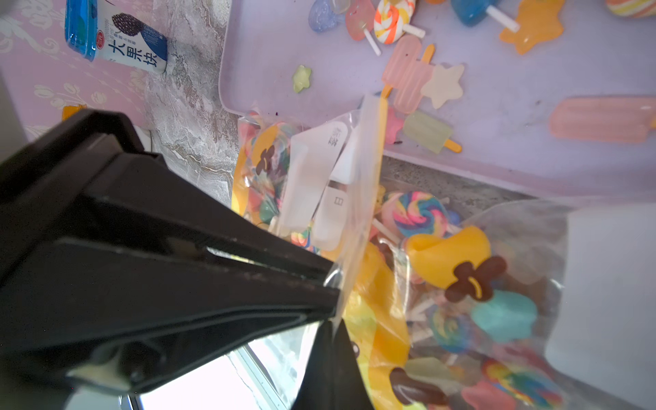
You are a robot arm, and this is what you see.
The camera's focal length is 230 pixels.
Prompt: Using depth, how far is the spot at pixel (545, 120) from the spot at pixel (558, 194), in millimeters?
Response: They're about 31 millimeters apart.

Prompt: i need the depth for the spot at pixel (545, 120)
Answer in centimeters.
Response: The camera is 10.3 centimeters from the spot at pixel (545, 120).

